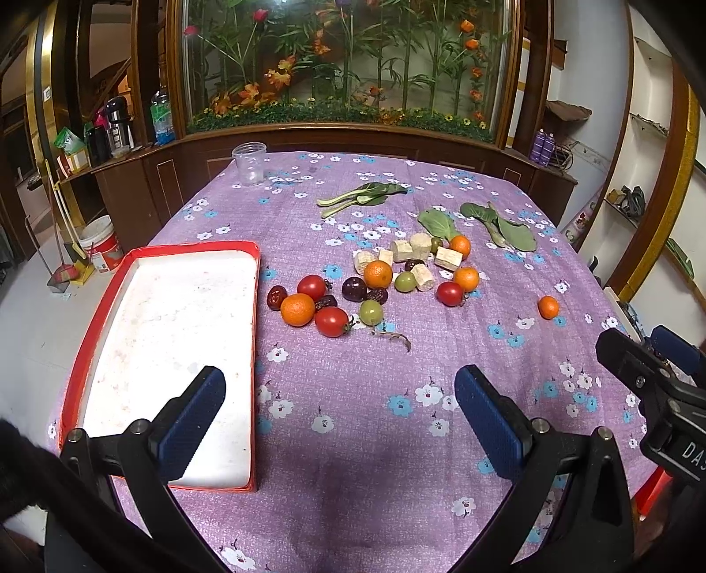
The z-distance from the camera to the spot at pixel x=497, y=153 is 124.0 cm.
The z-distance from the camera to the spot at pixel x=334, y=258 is 37.3 cm.
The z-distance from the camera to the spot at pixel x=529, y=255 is 41.0 cm.
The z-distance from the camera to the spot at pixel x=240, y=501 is 15.3 cm.
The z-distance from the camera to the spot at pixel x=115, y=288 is 27.0 cm.
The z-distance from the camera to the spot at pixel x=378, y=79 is 108.6 cm.
